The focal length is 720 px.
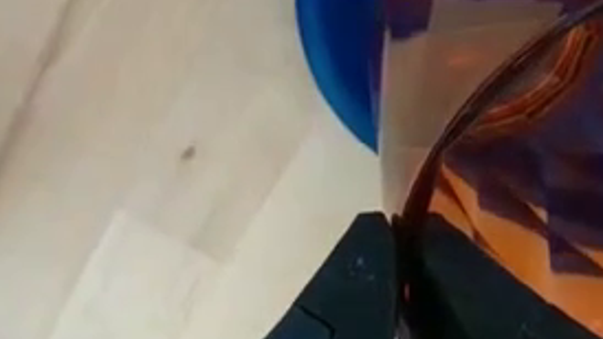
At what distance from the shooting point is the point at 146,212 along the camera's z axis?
278 millimetres

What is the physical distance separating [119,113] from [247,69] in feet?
0.165

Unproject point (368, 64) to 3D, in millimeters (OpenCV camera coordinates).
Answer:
(23, -35, 236)

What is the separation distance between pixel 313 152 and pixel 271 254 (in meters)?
0.046

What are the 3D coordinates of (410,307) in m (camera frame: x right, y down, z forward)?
(0.014, 0.017, 0.091)

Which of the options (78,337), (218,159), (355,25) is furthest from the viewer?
(78,337)

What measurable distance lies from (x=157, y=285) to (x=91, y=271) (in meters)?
0.027

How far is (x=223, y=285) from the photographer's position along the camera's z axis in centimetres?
28.9

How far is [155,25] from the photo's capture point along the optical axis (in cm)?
24.5

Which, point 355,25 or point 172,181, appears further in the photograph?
point 172,181

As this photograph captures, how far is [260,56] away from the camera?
24.6 centimetres

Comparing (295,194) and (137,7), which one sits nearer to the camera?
(137,7)

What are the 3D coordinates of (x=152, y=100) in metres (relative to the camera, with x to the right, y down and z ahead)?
(-0.053, -0.025, 0.257)

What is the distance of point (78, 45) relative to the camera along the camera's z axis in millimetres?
251

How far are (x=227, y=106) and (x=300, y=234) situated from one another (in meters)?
0.057

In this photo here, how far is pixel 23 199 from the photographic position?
0.280m

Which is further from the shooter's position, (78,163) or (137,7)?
(78,163)

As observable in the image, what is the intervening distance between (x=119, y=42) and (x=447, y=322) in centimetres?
20.1

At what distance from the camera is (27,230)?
0.937 feet

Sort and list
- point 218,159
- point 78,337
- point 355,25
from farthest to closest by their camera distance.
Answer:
point 78,337
point 218,159
point 355,25

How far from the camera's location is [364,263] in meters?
0.083

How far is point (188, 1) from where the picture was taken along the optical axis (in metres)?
0.240

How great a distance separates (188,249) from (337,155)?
0.235ft
